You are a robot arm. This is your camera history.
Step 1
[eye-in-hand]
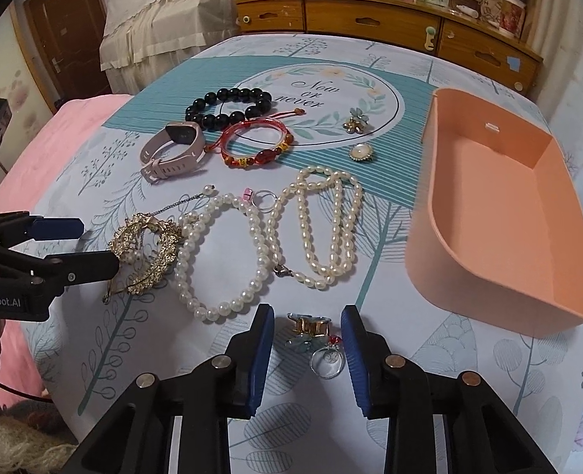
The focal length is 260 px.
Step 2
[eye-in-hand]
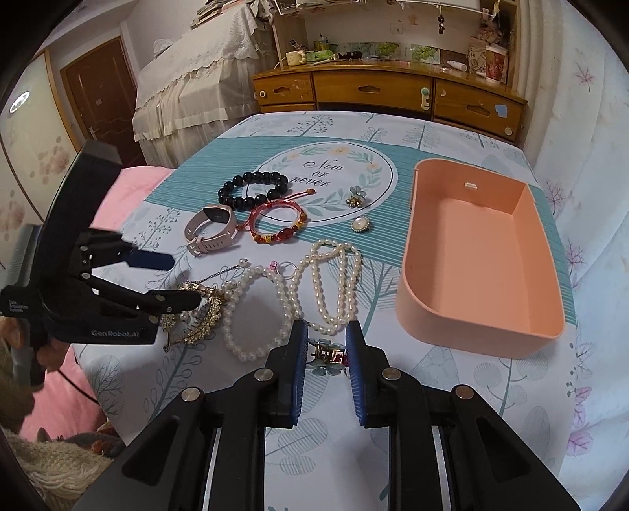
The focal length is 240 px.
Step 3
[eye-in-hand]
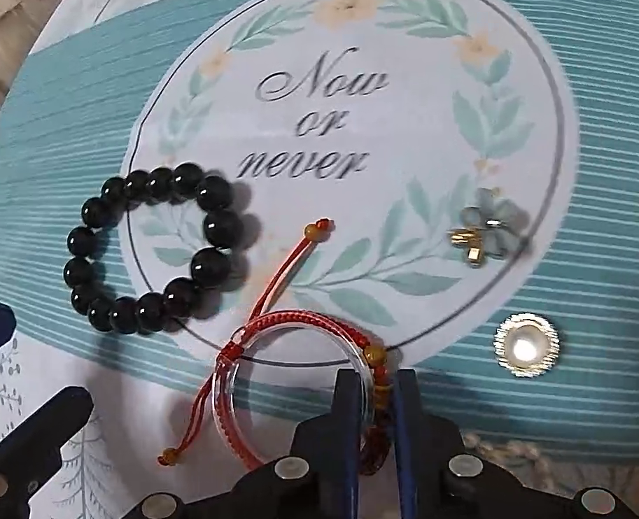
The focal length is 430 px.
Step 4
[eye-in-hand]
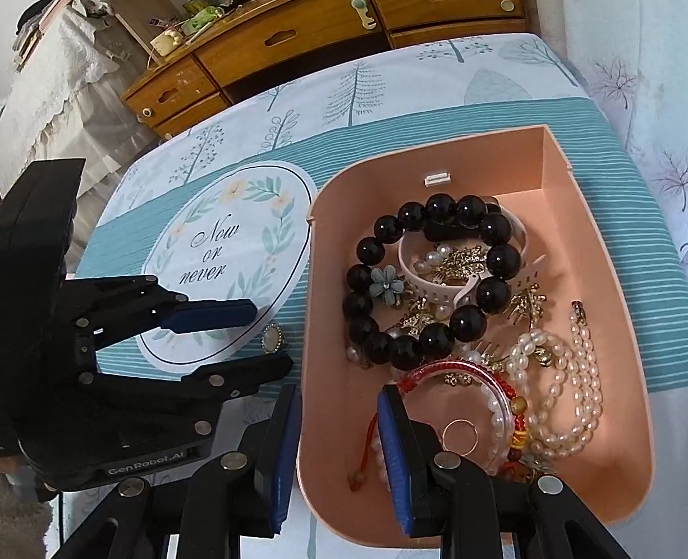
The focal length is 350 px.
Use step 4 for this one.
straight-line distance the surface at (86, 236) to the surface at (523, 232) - 186.3 centimeters
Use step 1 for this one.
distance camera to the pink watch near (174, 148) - 22.8 centimeters
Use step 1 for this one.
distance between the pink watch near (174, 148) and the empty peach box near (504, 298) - 28.4 centimeters
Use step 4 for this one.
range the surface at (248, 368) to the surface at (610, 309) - 16.6 centimeters
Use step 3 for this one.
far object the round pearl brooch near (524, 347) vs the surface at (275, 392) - the surface at (275, 392)
